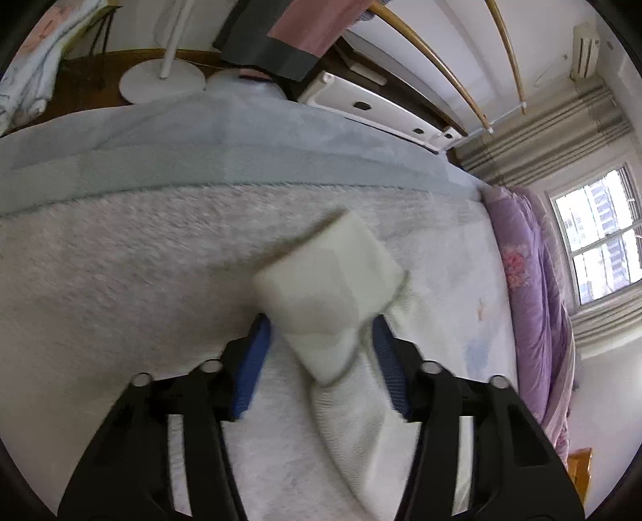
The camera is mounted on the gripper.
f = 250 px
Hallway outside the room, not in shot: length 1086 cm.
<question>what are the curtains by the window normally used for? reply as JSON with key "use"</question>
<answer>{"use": "blocking light and giving privacy at a window"}</answer>
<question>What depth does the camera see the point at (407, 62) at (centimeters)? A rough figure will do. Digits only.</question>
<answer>102</answer>
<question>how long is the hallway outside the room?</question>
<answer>1086 cm</answer>
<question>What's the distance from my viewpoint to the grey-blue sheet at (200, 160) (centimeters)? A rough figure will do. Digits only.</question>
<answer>13</answer>
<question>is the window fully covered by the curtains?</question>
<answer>No, part of the window is uncovered and buildings show through it.</answer>
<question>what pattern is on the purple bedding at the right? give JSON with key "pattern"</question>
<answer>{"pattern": "floral"}</answer>
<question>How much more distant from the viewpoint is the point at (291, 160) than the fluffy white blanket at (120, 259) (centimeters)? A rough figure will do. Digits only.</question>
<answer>7</answer>
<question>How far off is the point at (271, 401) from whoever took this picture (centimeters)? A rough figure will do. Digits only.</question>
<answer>11</answer>
